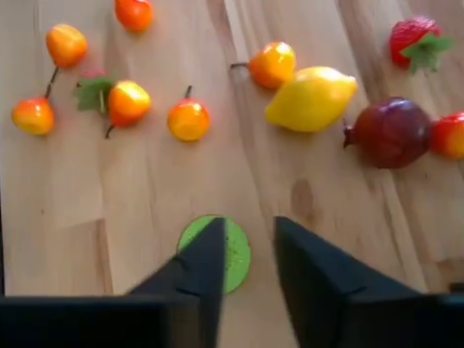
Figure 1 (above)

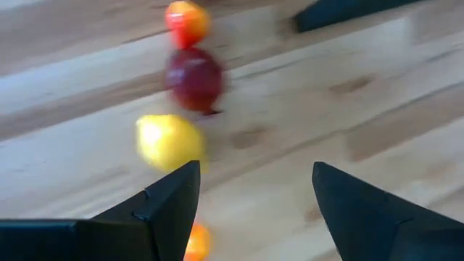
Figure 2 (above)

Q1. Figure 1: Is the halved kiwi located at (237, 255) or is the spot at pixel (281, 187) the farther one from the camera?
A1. spot at pixel (281, 187)

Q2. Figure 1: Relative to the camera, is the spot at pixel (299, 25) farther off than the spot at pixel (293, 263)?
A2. Yep

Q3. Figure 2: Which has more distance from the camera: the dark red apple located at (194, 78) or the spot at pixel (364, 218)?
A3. dark red apple located at (194, 78)

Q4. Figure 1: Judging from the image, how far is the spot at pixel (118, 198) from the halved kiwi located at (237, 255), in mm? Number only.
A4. 112

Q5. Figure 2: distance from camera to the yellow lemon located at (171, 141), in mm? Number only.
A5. 175

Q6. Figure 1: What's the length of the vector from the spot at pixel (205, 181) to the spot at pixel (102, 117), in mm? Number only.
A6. 108

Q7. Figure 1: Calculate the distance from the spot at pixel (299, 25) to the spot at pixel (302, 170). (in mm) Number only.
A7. 120

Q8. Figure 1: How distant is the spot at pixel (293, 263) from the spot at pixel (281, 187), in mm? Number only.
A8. 147

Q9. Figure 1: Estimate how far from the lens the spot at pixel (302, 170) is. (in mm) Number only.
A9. 233

